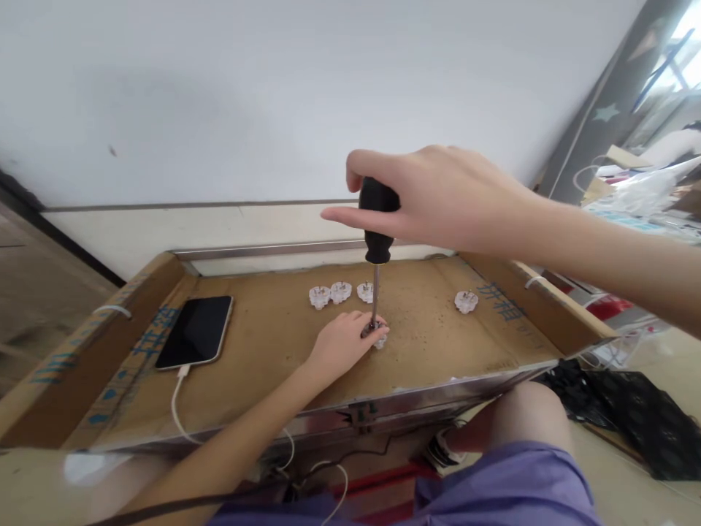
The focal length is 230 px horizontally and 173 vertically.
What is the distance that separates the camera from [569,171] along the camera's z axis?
36.7 cm

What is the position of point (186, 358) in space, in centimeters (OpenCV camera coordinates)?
(-29.6, 23.2, 46.5)

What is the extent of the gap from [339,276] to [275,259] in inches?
6.35

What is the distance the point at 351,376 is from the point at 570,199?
0.555m

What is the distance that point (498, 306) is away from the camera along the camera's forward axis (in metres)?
0.403

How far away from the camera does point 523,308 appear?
1.234ft

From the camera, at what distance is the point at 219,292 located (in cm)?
47.7

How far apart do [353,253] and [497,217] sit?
469 mm

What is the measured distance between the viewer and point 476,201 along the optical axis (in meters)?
0.106

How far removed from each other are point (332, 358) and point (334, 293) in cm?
17.2

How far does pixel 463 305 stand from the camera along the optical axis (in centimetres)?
40.3

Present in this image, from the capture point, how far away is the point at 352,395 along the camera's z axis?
0.972 feet

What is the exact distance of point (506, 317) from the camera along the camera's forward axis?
1.258 ft

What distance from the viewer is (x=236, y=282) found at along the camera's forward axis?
0.501 meters

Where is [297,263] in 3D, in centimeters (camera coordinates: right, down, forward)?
(-11.8, 0.1, 54.9)

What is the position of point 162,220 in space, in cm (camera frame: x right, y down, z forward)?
(-34.4, -10.6, 47.6)
